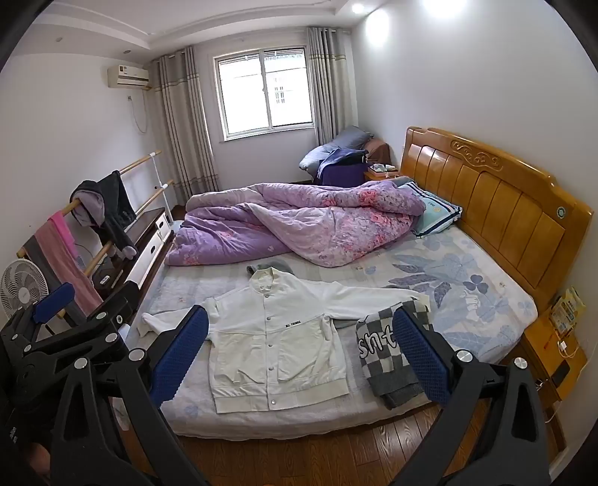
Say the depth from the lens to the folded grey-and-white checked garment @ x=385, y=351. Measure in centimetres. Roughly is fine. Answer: That's 66 cm.
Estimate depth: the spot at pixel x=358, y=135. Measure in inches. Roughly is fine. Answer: About 107 in from the camera.
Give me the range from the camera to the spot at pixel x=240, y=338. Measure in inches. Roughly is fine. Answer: About 34 in.
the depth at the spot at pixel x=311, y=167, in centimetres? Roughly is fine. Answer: It's roughly 281 cm from the lens.
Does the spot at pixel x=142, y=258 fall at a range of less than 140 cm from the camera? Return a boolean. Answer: False
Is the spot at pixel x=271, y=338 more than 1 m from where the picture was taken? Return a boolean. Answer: False
